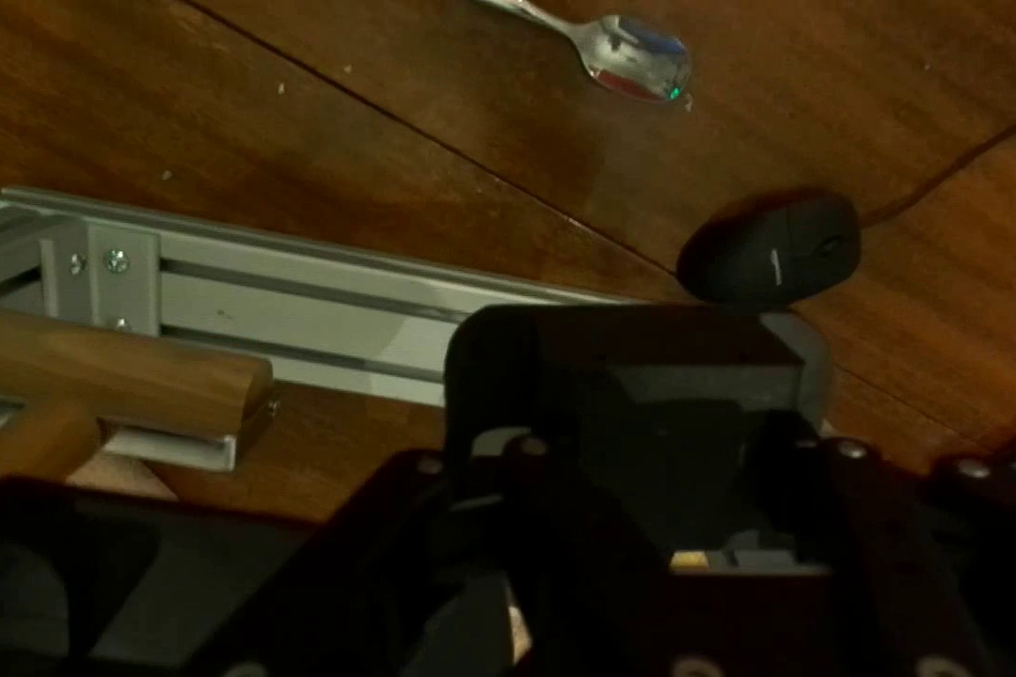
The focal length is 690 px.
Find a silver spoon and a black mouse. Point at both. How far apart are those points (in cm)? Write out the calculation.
Silver spoon: at (634, 57), depth: about 37.6 cm
Black mouse: at (764, 257), depth: about 40.6 cm
Gap in the image plane: about 13.3 cm
Depth gap = 40.6 - 37.6 = 3.0 cm
Total distance = sqrt(gap in the image plane^2 + depth gap^2) = sqrt(13.3^2 + 3.0^2) = 13.6 cm
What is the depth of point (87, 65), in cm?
38.8
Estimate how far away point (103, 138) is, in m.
0.40
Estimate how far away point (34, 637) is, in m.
0.18
